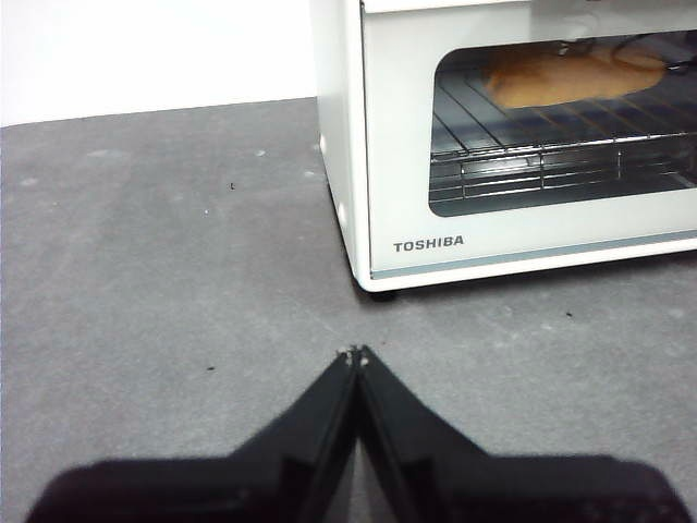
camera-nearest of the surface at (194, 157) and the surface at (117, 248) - the surface at (117, 248)
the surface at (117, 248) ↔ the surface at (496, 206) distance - 29.3 cm
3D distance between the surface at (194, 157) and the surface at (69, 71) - 25.3 cm
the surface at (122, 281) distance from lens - 35.7 cm
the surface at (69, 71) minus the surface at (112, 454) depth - 39.7 cm
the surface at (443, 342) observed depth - 29.5 cm
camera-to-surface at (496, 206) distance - 28.2 cm
